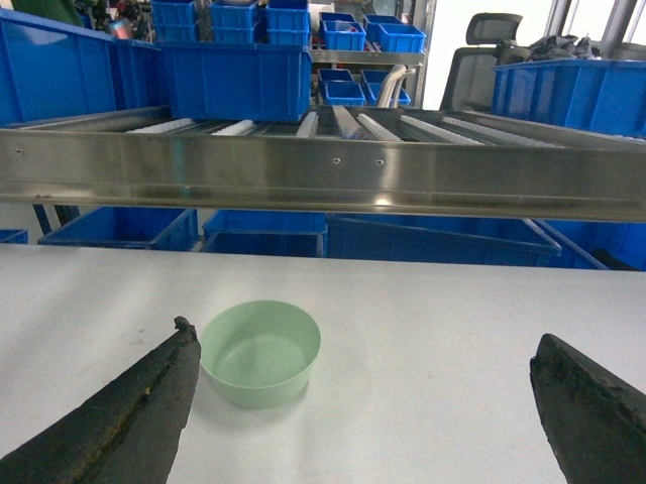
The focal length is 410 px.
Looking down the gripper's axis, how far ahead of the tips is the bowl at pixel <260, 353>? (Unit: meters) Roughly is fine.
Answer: 0.25 meters
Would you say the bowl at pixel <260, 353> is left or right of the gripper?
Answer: left
